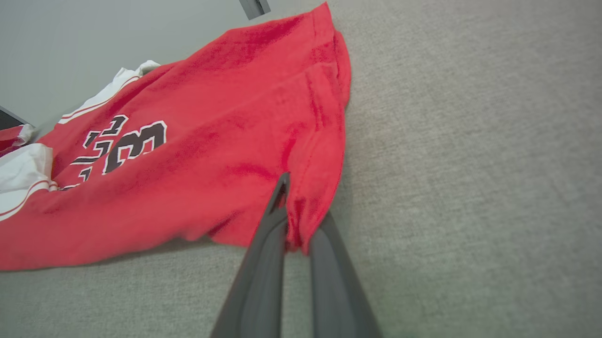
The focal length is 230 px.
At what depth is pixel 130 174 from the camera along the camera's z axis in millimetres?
156

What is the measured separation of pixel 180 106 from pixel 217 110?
0.044 metres

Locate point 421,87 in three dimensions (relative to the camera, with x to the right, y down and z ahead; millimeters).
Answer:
(75, -49, 141)

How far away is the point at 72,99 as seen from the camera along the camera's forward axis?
2.495 ft

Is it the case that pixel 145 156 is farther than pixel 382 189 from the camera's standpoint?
Yes

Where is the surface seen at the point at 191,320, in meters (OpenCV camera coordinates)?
(-0.055, 0.079, 0.114)

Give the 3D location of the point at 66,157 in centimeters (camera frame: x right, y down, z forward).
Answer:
(-24.6, -0.9, 23.3)

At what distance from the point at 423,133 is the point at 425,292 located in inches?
3.09

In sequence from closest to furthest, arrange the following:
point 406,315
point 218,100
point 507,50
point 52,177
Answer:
point 406,315, point 507,50, point 218,100, point 52,177

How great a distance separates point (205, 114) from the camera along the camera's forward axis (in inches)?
7.22

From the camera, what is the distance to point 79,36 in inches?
23.60

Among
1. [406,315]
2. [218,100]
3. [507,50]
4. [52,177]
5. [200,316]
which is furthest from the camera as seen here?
[52,177]

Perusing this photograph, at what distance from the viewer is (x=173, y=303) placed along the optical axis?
0.121m

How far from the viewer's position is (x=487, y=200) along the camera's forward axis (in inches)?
3.89

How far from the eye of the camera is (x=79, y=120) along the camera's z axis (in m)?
0.278

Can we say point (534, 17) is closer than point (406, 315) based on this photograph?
No

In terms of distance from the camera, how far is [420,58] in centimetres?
15.4

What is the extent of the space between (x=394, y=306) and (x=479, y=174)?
7.1 centimetres

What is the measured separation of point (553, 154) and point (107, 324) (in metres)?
0.249

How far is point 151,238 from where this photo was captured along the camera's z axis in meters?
0.135

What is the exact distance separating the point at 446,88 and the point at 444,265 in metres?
0.101

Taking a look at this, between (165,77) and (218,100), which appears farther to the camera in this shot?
(165,77)
